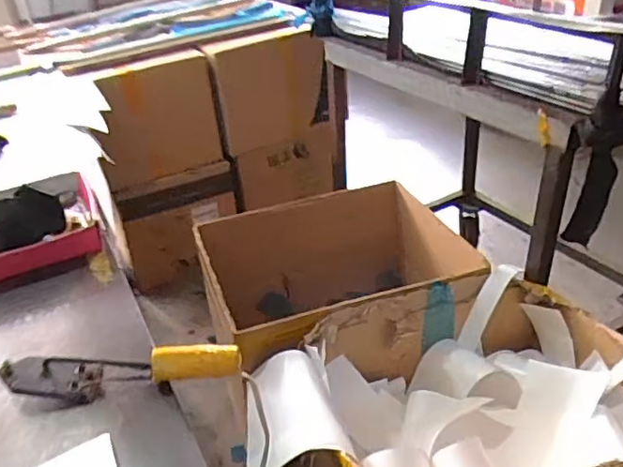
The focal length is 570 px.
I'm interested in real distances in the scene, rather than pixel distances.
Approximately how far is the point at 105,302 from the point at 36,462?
0.793ft

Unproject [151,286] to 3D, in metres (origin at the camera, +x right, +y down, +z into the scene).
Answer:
(-0.592, 0.196, 2.072)

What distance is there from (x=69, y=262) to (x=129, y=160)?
3.092ft

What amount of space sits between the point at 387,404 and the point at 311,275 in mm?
520

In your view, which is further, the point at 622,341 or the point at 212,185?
the point at 212,185

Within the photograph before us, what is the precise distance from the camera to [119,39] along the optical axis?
225.2 cm

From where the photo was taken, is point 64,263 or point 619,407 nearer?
point 64,263

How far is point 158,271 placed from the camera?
204.5 cm

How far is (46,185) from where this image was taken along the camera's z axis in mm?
1001

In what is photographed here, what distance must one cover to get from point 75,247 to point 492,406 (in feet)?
2.58

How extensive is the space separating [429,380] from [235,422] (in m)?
0.65

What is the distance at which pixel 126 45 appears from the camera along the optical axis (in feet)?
7.29

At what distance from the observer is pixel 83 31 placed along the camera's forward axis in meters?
2.43

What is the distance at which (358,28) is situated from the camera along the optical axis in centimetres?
160.9

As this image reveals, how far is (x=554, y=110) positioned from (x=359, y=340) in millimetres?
546

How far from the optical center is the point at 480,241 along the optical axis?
2.06 metres

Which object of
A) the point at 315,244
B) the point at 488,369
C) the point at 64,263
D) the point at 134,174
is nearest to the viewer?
the point at 64,263

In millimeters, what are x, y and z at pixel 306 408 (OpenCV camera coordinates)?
(-9, 282, 915)

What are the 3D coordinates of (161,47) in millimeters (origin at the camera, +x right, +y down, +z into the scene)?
(-577, -717, 2160)

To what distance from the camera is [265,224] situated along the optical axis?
141.5 centimetres

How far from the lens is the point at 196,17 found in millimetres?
2521

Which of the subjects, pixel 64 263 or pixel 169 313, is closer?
pixel 64 263

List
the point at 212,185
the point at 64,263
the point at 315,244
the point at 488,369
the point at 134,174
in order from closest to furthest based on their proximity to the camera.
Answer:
1. the point at 64,263
2. the point at 488,369
3. the point at 315,244
4. the point at 134,174
5. the point at 212,185
